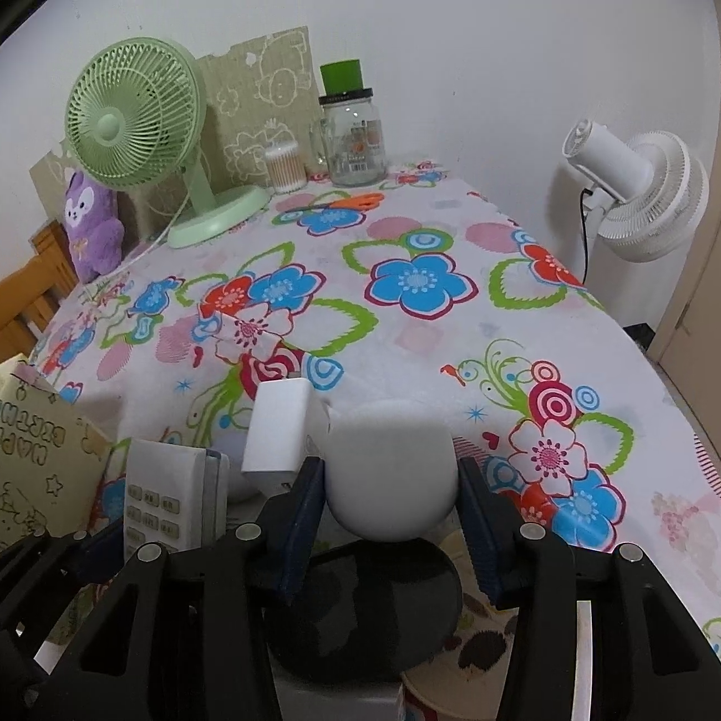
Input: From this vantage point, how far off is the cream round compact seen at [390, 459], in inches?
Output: about 4.3 in
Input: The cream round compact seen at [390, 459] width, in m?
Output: about 0.044 m
